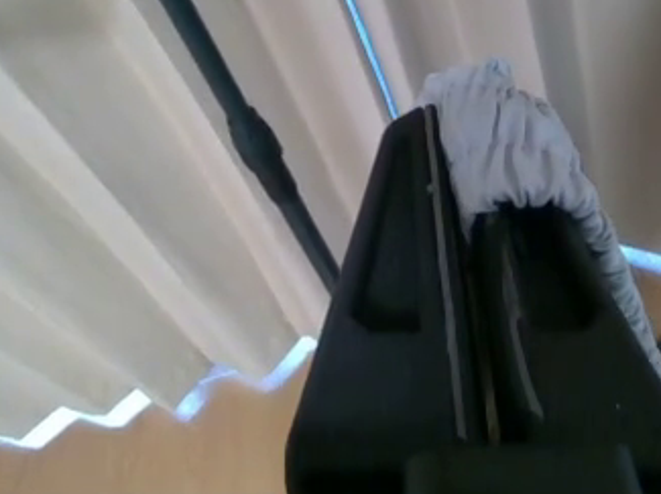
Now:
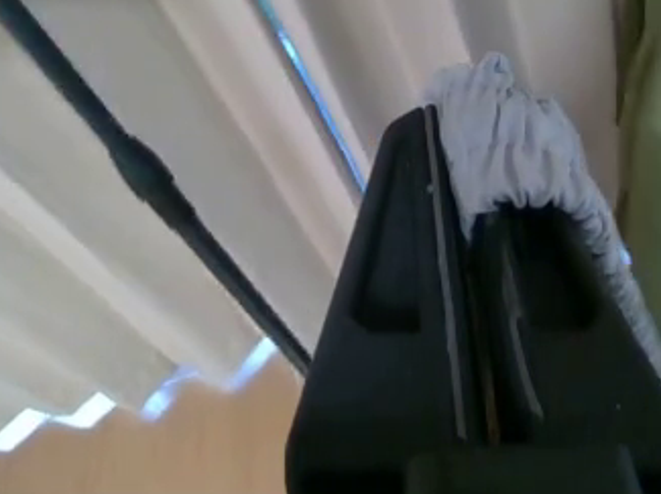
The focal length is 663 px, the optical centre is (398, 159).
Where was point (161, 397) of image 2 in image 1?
[196, 396]
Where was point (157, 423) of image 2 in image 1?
[191, 424]
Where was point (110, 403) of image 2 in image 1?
[146, 401]
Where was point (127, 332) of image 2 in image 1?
[171, 327]
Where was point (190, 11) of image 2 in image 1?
out of view
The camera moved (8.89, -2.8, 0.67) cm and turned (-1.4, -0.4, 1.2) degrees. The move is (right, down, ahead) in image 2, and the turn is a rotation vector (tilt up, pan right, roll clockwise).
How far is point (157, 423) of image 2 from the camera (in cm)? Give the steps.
Same point in image 1: (191, 424)
Lens distortion: small
With the camera's turn undone = (191, 424) rotated by (1.4, 0.4, -1.2) degrees = (203, 409)
Disparity in x = 203 - 157 = 46 px
Pixels from centre = 203 - 398 = -195 px
Depth = (focal length × move right - pixels from centre × move ahead) / disparity = (663 × 8.89 - (-195) × 0.67) / 46 = (5894.07 - (-130.65)) / 46 = 6024.72 / 46 = 131.0 cm
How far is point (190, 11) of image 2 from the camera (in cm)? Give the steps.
Same point in image 1: out of view, so can't triangulate
Estimated depth ≈ 68.7 cm
